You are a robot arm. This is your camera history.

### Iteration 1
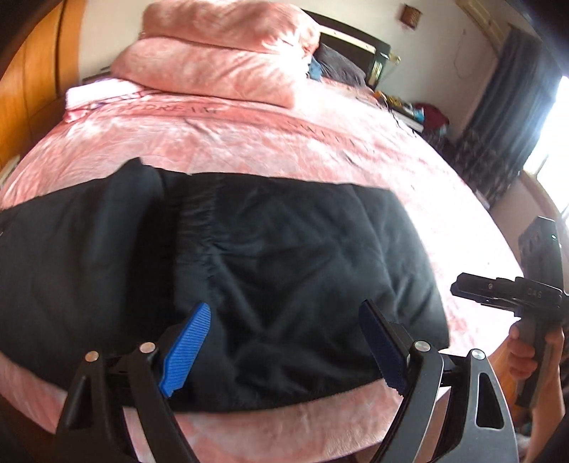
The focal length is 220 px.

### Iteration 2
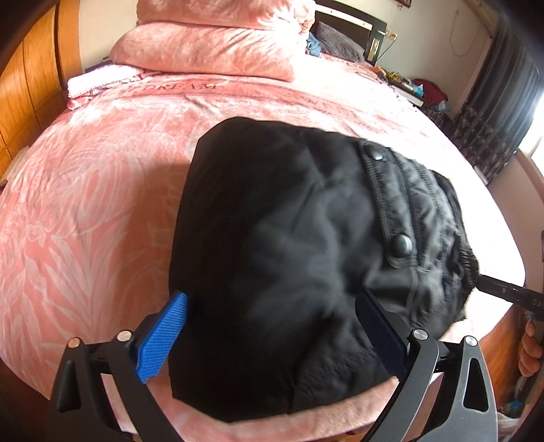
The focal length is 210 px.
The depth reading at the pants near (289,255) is 12 cm.
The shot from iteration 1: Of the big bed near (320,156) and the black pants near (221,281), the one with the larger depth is the big bed.
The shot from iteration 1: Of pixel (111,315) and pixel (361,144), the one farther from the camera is pixel (361,144).
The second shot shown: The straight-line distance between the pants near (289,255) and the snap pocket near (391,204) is 9 cm.
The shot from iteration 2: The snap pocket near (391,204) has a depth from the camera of 14 cm.
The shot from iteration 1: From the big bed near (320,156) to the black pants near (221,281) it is 33 cm.
